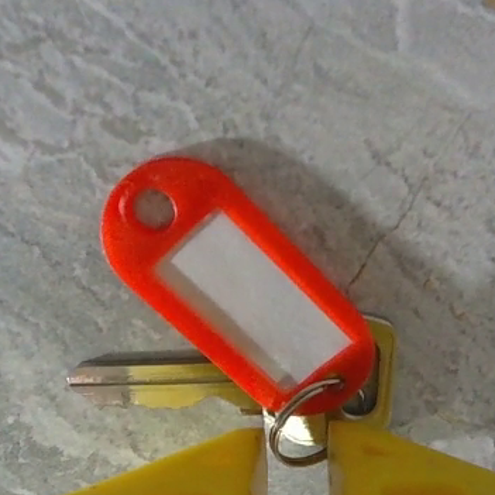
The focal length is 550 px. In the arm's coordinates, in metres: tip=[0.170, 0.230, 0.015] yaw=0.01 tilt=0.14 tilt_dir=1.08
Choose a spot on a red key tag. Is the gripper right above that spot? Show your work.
Red key tag: pixel (213, 267)
Going straight down, the gripper lands at: (298, 447)
Gap right in the image: about -0.012 m
Gap up in the image: about 0.034 m
Image right, in the arm's axes = (cos(yaw), sin(yaw)) = (cos(0.01), sin(0.01)) = (1.000, 0.010)
Image up, in the arm's axes = (-sin(yaw), cos(yaw)) = (-0.010, 1.000)
Move = gap right * image right + gap up * image up = -0.012 * (1.000, 0.010) + 0.034 * (-0.010, 1.000) = (-0.012, 0.034) m
Target = tip + move = (0.170, 0.230) + (-0.012, 0.034) = (0.158, 0.264) m
Length of the move = sqrt((-0.012)^2 + 0.034^2) = 0.036 m
Lined up (within 0.02 m)? 0.036 >= 0.02, so no
